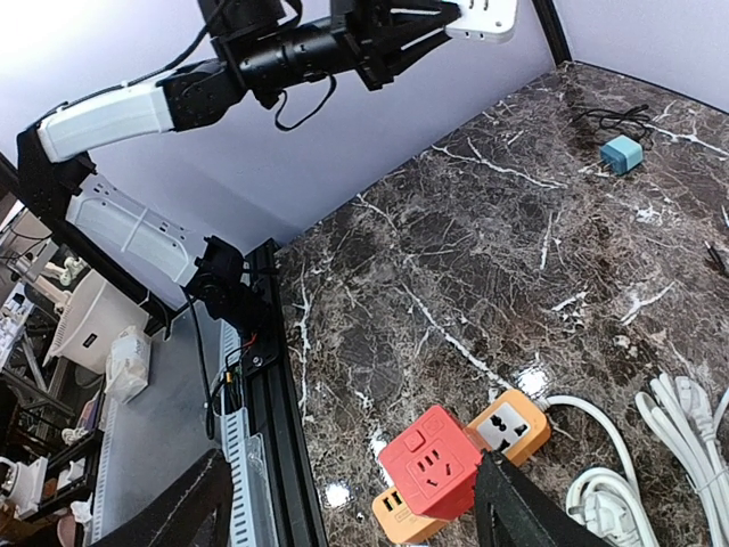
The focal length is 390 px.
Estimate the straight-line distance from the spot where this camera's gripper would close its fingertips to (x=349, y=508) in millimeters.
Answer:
293

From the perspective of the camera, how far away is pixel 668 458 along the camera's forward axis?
0.207 metres

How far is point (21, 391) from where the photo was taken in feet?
7.594

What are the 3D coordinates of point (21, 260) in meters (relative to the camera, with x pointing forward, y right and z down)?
(0.677, -0.770, -0.033)

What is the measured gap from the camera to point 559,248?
388mm

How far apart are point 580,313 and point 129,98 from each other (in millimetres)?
493

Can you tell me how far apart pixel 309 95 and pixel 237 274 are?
326mm

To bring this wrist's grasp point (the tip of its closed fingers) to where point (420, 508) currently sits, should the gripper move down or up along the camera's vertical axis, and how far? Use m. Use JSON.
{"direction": "down", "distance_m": 0.097}

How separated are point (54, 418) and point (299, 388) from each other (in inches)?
130.45

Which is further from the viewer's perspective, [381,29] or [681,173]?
[681,173]

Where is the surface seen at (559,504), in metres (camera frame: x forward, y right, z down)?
(0.237, 0.159, 0.177)

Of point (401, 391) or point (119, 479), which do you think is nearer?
point (401, 391)

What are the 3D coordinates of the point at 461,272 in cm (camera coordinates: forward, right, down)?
(44.7, 12.7, -0.2)

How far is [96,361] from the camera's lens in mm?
750

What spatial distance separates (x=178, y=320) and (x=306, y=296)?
0.359 m

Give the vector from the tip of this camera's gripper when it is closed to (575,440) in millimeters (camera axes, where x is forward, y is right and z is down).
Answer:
(169, 180, 82)

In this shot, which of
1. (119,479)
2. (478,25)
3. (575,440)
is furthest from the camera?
(119,479)

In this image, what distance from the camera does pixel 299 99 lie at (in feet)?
2.007

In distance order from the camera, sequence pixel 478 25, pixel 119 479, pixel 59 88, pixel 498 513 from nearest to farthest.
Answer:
pixel 498 513, pixel 478 25, pixel 59 88, pixel 119 479

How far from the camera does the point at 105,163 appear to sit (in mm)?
586

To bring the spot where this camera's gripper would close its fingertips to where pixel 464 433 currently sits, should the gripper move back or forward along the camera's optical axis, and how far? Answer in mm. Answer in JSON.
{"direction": "forward", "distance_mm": 143}

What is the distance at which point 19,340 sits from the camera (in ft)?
8.486

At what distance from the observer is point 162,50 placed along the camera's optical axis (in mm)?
504

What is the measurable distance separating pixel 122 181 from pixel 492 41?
2.093 ft

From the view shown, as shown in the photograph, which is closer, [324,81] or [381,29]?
[381,29]

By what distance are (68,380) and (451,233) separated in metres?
3.865

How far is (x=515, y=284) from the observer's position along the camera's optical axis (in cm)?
39.4
